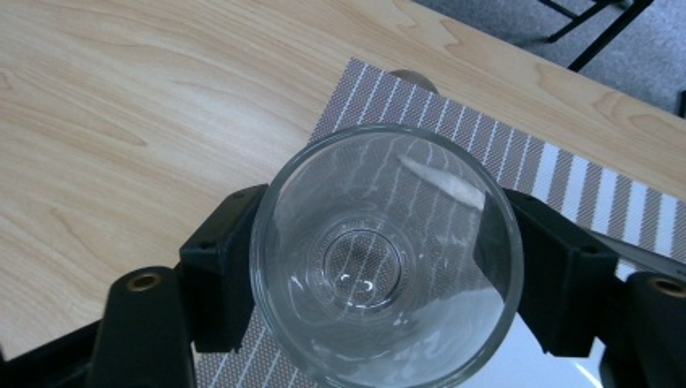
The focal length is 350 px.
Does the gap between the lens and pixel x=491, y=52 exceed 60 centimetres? no
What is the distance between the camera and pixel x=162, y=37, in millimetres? 242 millimetres
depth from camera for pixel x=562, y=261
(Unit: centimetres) 7.2 centimetres
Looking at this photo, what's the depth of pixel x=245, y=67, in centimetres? 24.2 centimetres
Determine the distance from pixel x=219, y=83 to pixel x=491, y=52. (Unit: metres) 0.202 metres
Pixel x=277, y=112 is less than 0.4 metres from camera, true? yes
